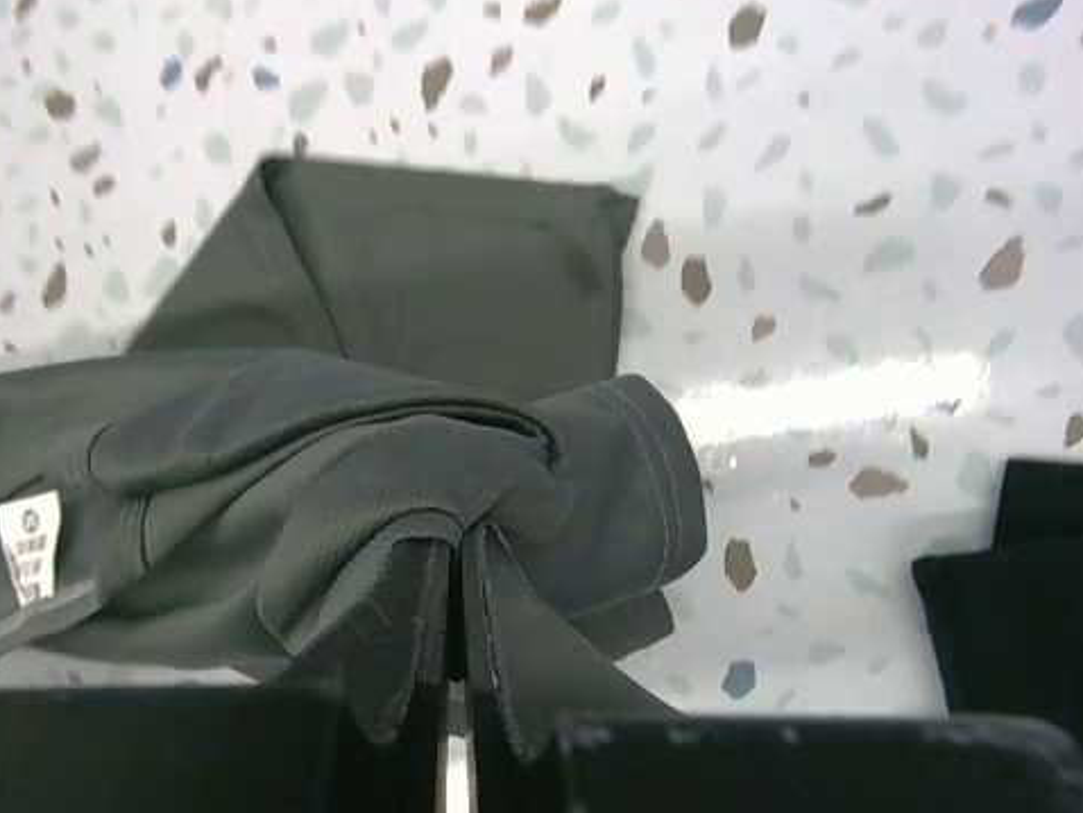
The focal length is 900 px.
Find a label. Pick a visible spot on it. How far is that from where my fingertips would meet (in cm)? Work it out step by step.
Where the fingertips would meet: at (456, 538), depth ~ 14.9 cm
Label: at (30, 519), depth ~ 23.7 cm
Ahead = object depth - fingertip depth = 23.7 - 14.9 = 8.8 cm
Right of the fingertips ~ -11.5 cm
Down from the fingertips ~ 0.6 cm
Distance = sqrt(ahead**2 + right**2 + down**2) = sqrt(8.8**2 + (-11.5)**2 + 0.6**2) = 14.5 cm
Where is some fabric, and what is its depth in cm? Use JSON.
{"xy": [1047, 621], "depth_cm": 31.3}
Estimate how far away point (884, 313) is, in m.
0.353
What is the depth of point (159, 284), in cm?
45.4
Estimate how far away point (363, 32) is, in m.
0.433
